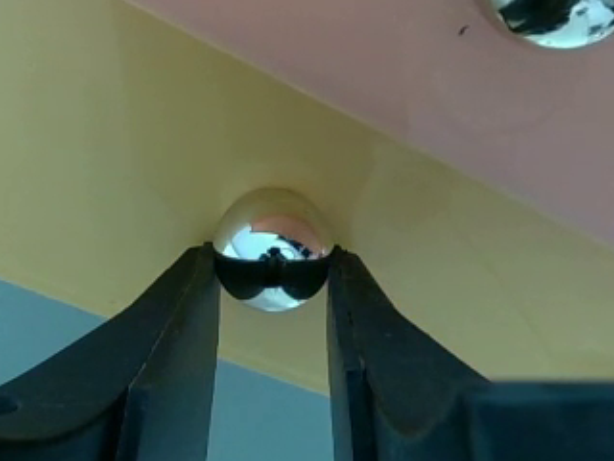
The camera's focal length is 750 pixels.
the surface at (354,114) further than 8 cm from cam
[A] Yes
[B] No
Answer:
[A]
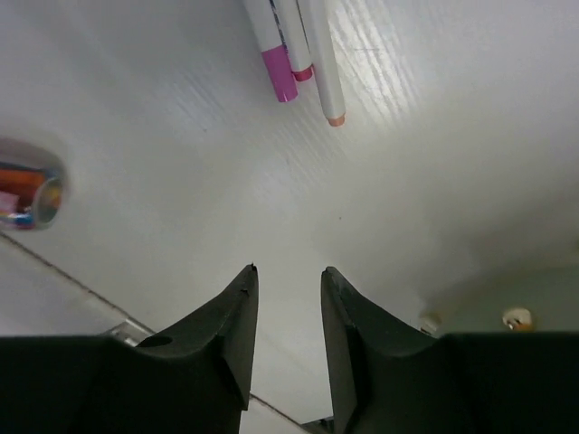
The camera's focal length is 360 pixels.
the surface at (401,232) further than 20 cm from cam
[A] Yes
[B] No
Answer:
[A]
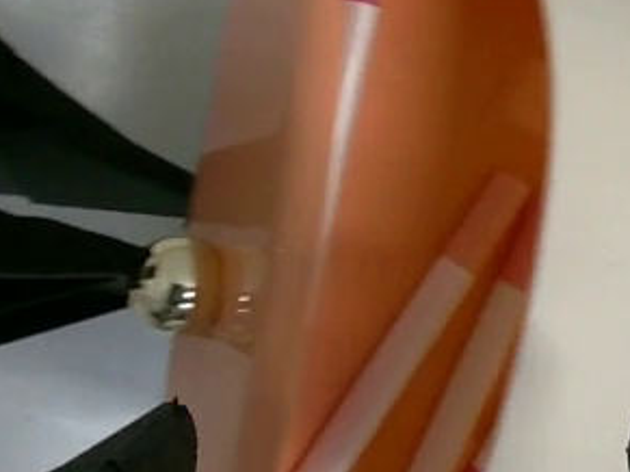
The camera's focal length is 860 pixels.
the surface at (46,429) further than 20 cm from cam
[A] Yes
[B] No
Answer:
[A]
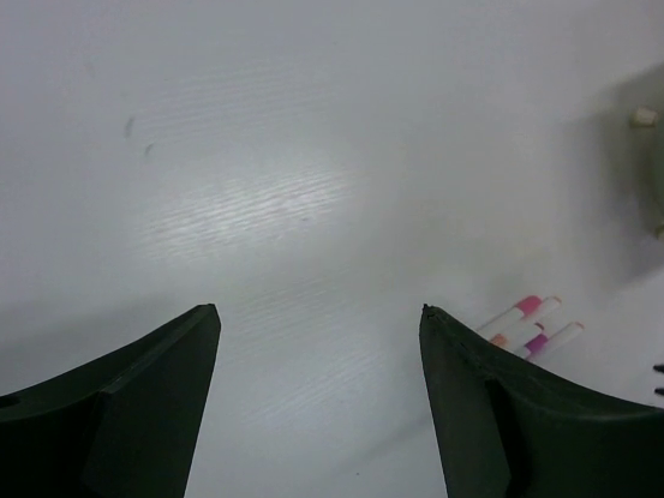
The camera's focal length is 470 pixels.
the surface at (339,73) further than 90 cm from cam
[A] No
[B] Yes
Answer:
[A]
